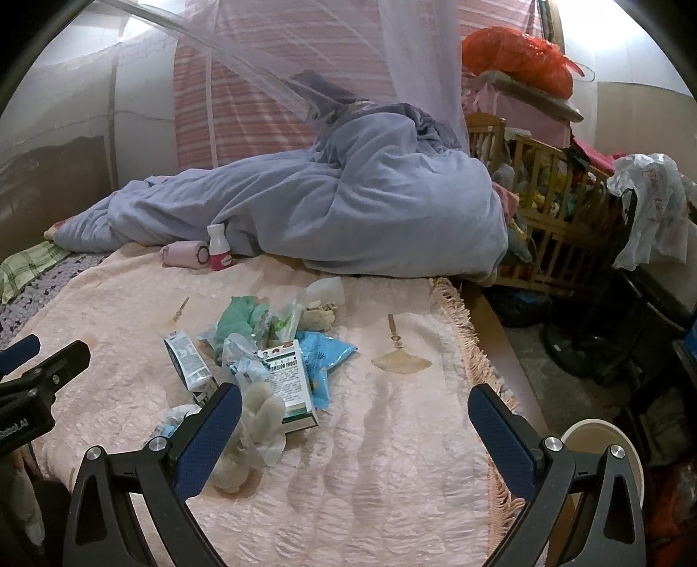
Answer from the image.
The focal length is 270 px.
I want to know how far the spot at pixel (489, 260) is from the camera. Roughly is fine.
=> Estimated at 16 inches.
what is distance between the spot at pixel (326, 195) and the spot at pixel (246, 234)
Roughly is fine.
=> Best guess: 9 inches.
Is it the spot at pixel (430, 473) or the spot at pixel (333, 271) that's closer to the camera?
=> The spot at pixel (430, 473) is closer.
Is the spot at pixel (326, 195) out past 30 inches from the camera?
=> no
How far is the spot at pixel (430, 473) to the spot at pixel (333, 271)? Roughly is fine.
=> Approximately 14 inches.
